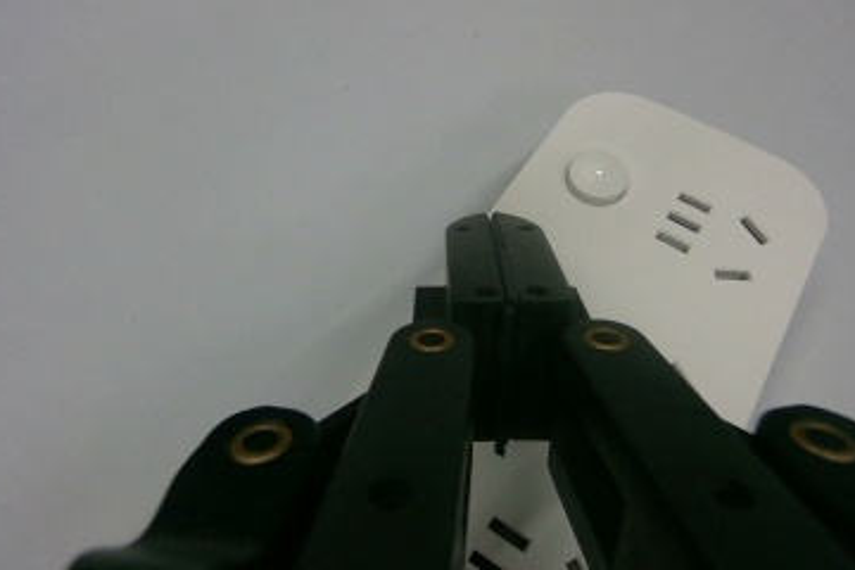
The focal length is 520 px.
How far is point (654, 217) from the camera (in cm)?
11.8
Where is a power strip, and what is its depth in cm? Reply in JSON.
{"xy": [682, 219], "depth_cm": 11.8}
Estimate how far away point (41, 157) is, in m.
0.167
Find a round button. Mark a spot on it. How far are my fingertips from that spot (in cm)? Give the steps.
Where the fingertips would meet: pixel (476, 262), depth ≈ 10.8 cm
Round button: pixel (594, 172), depth ≈ 12.2 cm
Ahead = object depth − fingertip depth = 12.2 − 10.8 = 1.4 cm
Right of the fingertips ≈ 2.9 cm
Down from the fingertips ≈ -2.2 cm
Distance = √(ahead² + right² + down²) = √(1.4² + 2.9² + (-2.2)²) = 3.9 cm
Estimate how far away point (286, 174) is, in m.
0.163
